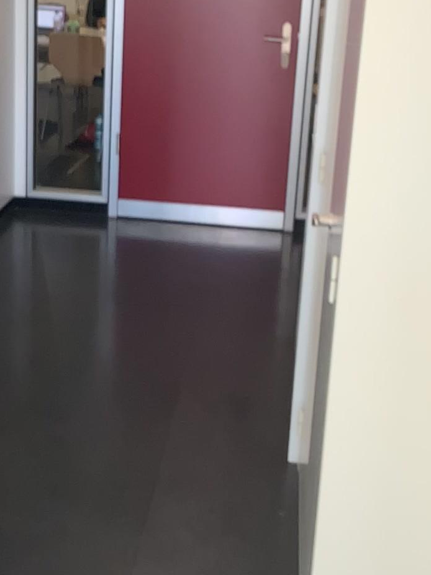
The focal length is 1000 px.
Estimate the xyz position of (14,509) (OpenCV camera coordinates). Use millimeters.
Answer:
(-560, 614, 2836)

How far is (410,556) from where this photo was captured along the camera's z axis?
2107 millimetres

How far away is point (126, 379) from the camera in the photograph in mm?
3656

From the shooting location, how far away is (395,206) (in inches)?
73.3

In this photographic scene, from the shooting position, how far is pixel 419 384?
198 cm

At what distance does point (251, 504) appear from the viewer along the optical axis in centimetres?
294

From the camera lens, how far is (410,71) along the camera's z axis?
1.77 m

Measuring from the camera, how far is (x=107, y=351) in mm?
3879

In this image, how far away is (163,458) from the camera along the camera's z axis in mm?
3148

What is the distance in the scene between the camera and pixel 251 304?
4458 millimetres

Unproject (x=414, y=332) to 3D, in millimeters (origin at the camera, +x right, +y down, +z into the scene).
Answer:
(377, 83, 1944)
